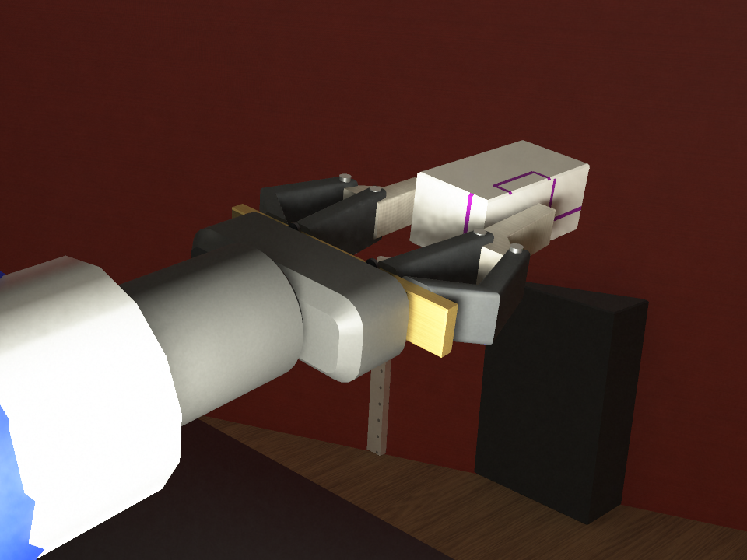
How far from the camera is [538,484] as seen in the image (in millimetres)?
2680

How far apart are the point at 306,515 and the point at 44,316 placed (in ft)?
1.775

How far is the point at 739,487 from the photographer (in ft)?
8.472

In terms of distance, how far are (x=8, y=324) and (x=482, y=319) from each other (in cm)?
14.3

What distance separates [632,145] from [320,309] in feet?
7.528

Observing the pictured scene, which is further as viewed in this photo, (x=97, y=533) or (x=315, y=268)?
(x=97, y=533)

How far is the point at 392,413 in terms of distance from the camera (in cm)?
288.2

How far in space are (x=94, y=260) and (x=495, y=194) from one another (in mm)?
2901

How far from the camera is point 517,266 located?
12.65 inches

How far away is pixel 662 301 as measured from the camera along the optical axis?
2.528 metres

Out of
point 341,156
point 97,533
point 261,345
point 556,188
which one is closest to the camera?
point 261,345

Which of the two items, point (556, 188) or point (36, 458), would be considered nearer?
point (36, 458)

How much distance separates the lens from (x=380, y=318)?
28.6 centimetres

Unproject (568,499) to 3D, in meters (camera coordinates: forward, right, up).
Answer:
(2.619, 0.515, -0.581)

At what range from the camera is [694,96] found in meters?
2.377

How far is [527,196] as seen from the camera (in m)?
0.372

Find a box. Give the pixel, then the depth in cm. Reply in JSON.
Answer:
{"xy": [496, 191], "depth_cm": 36.3}

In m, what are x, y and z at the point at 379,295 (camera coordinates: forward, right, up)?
(0.288, 0.002, -0.005)
